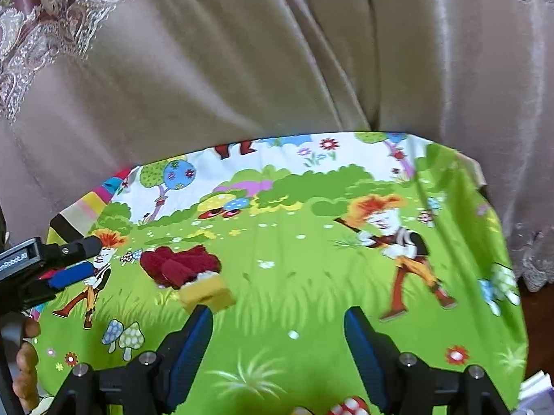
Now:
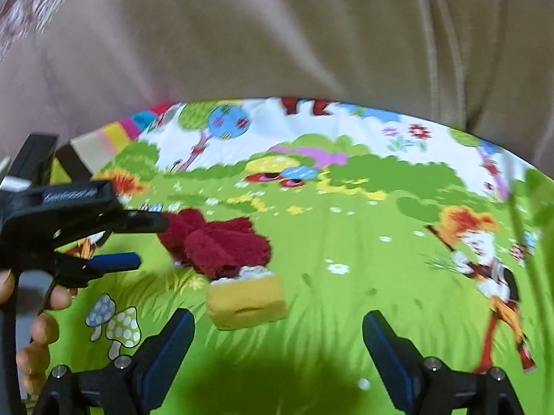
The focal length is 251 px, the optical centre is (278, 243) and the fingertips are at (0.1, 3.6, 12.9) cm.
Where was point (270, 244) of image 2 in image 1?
[218, 259]
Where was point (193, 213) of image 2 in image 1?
[164, 249]
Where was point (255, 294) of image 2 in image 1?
[207, 288]
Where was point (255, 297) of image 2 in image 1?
[208, 290]
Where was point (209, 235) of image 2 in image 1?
[176, 260]
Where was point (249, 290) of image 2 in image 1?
[203, 286]
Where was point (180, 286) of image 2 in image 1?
[165, 300]
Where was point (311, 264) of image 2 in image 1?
[248, 265]
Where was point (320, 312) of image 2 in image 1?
[257, 294]
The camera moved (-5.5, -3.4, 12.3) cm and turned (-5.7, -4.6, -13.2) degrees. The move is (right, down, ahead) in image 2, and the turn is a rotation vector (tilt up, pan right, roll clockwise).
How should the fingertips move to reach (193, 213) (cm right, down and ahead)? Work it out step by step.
Same point in image 1: (164, 249)
Lens distortion: small
With the camera's turn undone = (164, 249) rotated by (5.7, 4.6, 13.2) degrees = (191, 201)
Parallax in y = 201 − 213 = -12 px
Pixels from centre = 201 − 243 = -42 px
Depth = (focal length × move down − pixels from centre × move ahead) / parallax = (251 × (-3.4) − (-42) × 12.3) / (-12) = (-853.4 − (-516.6)) / (-12) = -336.8 / (-12) = 28.1 cm
Right of the camera ≈ -10.0 cm
Down from the camera ≈ -3.4 cm
Offset = (right, down, depth) − fingertips = (-10.0, -3.4, 28.1) − (0.1, 3.6, 12.9) = (-10.1, -7.0, 15.2) cm
Would closing now pinch that exact spot? no
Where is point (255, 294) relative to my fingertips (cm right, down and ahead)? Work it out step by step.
Same point in image 1: (207, 288)
Lens distortion: small
With the camera's turn undone = (207, 288) rotated by (5.7, 4.6, 13.2) degrees = (223, 248)
Parallax in y = 248 − 294 = -46 px
Pixels from centre = 248 − 243 = 5 px
Depth = (focal length × move down − pixels from centre × move ahead) / parallax = (251 × (-3.4) − 5 × 12.3) / (-46) = (-853.4 − 61.5) / (-46) = -914.9 / (-46) = 19.9 cm
Right of the camera = (x − centre x) × depth / focal length = (255 − 278) × 19.9 / 251 = -1.8 cm
Down from the camera = (y − centre y) × depth / focal length = (294 − 243) × 19.9 / 251 = 4.0 cm
Offset = (right, down, depth) − fingertips = (-1.8, 4.0, 19.9) − (0.1, 3.6, 12.9) = (-1.9, 0.4, 7.0) cm
Would closing now pinch that exact spot? no
